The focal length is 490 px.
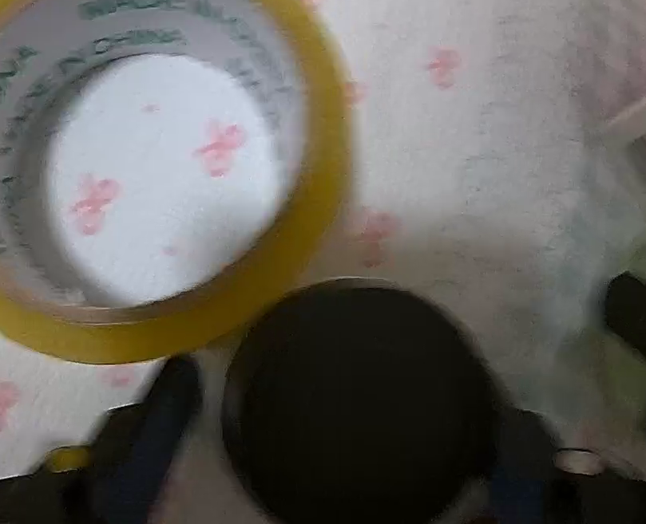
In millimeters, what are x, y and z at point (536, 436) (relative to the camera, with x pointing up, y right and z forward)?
(-34, 41, 85)

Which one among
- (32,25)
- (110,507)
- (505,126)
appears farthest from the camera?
(505,126)

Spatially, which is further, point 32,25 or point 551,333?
point 551,333

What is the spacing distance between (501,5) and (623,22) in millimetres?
57

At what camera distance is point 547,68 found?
0.119m

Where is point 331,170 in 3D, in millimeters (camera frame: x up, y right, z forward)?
(16, 2, 87)

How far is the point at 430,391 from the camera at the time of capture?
0.297 ft

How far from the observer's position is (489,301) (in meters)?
0.109

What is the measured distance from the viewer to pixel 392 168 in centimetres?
10.3

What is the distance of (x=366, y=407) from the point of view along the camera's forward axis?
0.289ft

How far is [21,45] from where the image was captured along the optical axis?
0.090 metres

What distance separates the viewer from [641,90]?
128 millimetres

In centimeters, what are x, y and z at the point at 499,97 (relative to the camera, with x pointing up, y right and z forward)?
(4.1, 4.4, 11.2)

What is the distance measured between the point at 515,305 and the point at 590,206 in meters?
0.035

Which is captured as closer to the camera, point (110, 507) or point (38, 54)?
point (110, 507)

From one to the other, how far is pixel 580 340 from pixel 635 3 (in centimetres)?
13.1

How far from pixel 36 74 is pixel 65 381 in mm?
74

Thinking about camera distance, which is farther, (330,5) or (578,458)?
(330,5)

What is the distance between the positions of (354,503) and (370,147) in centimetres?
7.2

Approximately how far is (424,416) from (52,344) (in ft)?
0.232

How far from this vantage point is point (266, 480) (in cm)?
8.4

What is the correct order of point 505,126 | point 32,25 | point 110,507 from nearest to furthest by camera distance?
point 110,507, point 32,25, point 505,126

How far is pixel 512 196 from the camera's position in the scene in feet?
0.356
